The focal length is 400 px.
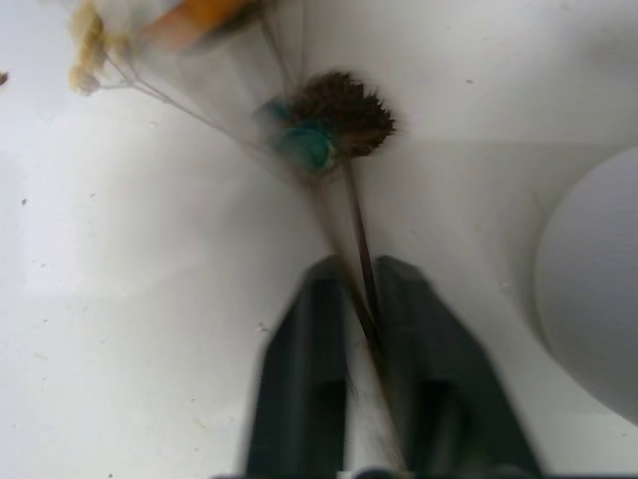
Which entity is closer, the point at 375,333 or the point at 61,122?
the point at 375,333

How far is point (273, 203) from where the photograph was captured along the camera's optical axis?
11.1cm

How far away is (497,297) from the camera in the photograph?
10.6cm

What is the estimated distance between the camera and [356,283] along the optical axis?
98mm

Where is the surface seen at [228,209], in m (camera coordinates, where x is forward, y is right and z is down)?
(0.112, -0.026, -0.009)

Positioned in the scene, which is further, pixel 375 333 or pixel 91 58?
pixel 91 58

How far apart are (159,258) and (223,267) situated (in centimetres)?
2.0

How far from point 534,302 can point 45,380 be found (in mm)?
144

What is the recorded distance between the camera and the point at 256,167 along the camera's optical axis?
4.38 inches

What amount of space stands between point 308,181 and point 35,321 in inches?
3.69

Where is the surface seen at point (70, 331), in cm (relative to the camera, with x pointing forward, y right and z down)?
(11.7, -7.5, 2.7)

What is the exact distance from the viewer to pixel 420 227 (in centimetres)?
10.9

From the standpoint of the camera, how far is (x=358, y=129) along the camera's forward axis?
0.309 ft

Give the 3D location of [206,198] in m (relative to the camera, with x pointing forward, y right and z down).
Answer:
(0.113, -0.032, -0.013)

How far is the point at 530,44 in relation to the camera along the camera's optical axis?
112 mm

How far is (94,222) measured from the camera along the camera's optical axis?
4.59 inches

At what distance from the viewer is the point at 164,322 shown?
0.114 metres

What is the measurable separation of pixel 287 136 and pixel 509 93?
66 mm

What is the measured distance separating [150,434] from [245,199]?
0.075 meters
